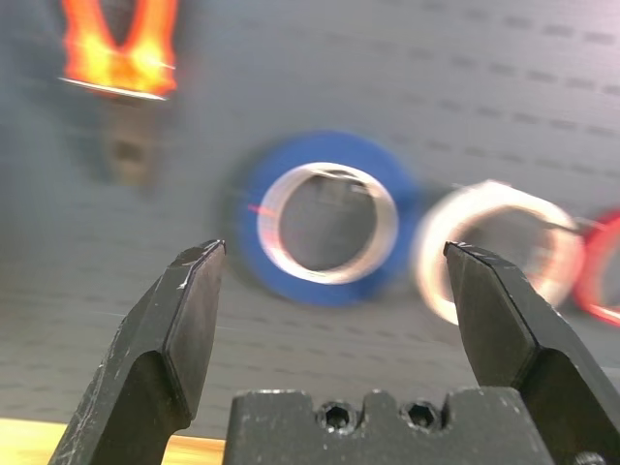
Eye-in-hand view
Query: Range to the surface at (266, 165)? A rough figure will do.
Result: 236 millimetres
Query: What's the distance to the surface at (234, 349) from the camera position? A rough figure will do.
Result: 300 millimetres
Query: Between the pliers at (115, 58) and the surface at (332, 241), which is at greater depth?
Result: the surface at (332, 241)
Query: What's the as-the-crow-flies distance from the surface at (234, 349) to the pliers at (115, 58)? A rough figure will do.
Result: 213 millimetres
